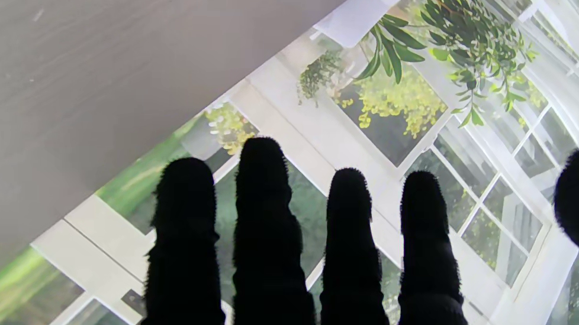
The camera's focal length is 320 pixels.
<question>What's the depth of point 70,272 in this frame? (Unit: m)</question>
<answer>0.41</answer>
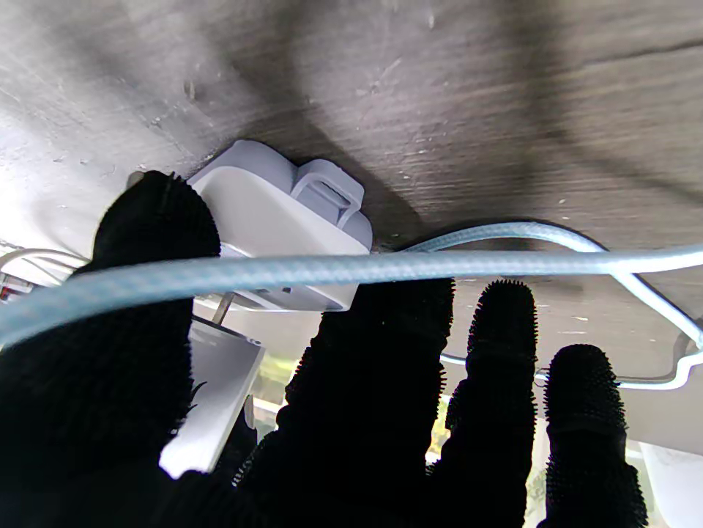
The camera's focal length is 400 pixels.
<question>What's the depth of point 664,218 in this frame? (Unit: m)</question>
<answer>0.08</answer>
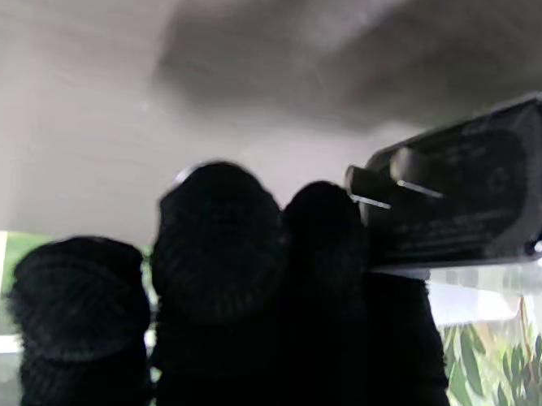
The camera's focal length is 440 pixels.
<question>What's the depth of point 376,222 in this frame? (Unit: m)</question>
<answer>0.10</answer>
